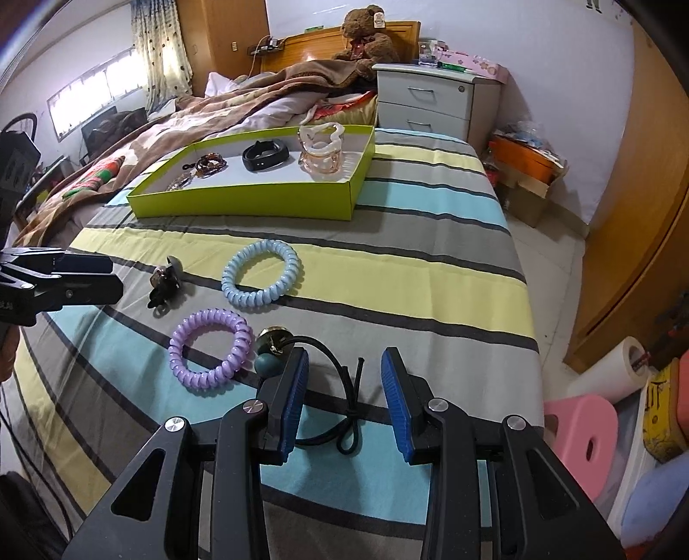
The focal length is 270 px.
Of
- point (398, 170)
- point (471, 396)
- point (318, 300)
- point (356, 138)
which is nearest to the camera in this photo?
point (471, 396)

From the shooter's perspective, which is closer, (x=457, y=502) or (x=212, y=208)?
(x=457, y=502)

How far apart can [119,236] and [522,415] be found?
1.325 ft

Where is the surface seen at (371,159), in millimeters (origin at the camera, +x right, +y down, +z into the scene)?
(32, -143, 265)

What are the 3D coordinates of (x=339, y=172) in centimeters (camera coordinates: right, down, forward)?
(-0.3, -11.6, 24.5)

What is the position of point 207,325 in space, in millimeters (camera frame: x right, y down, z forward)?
(-83, 22, 147)

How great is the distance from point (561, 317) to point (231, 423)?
0.98 metres

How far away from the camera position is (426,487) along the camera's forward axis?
87 millimetres

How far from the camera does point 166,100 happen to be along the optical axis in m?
1.67

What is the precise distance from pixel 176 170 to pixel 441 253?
365 mm

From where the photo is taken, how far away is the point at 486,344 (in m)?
0.13

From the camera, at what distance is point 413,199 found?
21.5 cm

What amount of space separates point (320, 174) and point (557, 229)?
1.27 metres

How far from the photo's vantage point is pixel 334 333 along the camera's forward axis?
140 mm

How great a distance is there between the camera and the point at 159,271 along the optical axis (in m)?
0.16

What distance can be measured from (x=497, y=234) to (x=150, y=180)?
0.40 meters

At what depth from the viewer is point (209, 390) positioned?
0.12 metres

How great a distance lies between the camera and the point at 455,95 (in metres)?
0.65

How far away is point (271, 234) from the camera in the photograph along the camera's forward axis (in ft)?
0.64

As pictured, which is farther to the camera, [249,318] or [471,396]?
[249,318]

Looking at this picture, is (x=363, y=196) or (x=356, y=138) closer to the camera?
(x=363, y=196)

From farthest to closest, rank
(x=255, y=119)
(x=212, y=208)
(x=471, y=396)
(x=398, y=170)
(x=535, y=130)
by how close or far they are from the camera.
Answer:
(x=535, y=130) → (x=255, y=119) → (x=398, y=170) → (x=212, y=208) → (x=471, y=396)

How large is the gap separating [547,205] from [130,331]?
4.951ft
